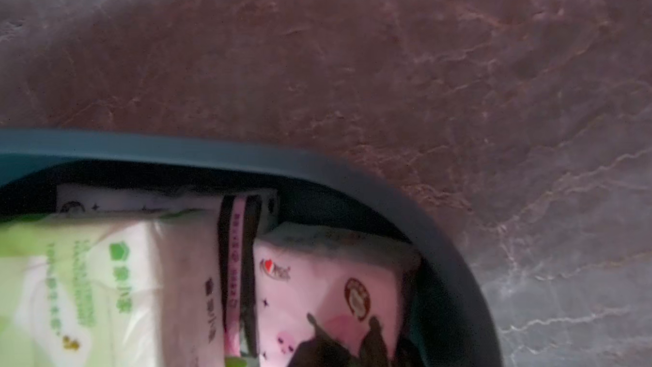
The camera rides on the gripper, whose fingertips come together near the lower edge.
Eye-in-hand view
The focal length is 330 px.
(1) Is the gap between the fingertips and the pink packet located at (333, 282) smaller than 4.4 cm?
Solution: Yes
